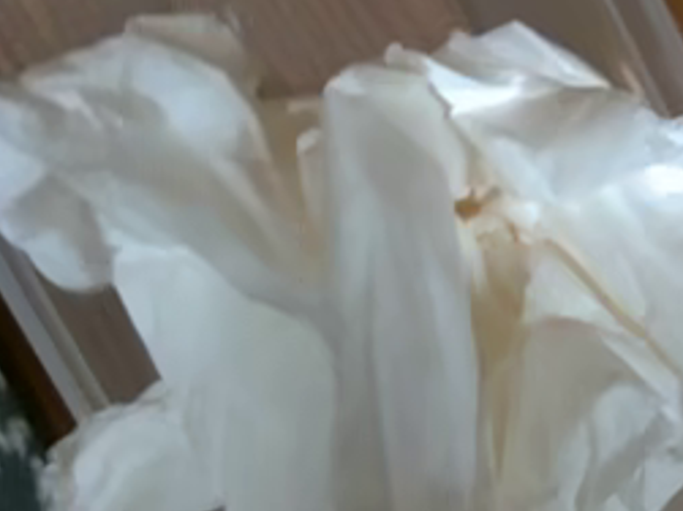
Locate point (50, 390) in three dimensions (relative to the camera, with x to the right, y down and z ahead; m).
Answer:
(-0.098, 0.047, 0.315)

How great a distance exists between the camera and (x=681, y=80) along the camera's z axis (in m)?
0.242

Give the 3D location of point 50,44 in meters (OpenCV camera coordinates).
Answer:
(-0.098, -0.072, 0.332)

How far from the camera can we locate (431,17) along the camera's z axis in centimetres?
34.1

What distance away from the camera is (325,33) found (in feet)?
1.108

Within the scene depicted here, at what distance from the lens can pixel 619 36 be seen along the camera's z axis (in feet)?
0.850

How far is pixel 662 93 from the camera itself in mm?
251

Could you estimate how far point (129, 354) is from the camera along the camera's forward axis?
31.8 cm

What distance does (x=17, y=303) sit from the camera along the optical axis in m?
0.309

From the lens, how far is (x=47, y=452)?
31.2 centimetres

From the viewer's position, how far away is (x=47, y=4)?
33.4 centimetres
